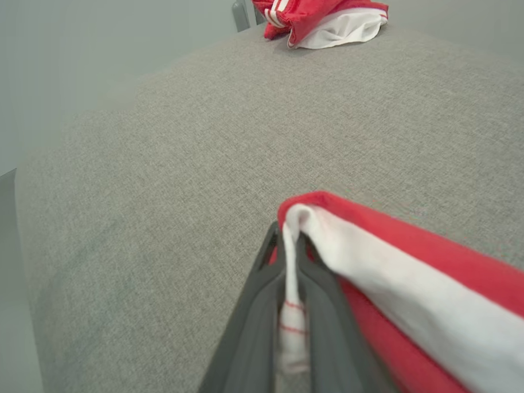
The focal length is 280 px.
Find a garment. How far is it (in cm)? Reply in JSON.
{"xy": [328, 23], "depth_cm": 31.8}
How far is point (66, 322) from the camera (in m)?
0.18
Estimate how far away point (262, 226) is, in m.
0.18
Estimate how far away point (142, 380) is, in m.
0.15
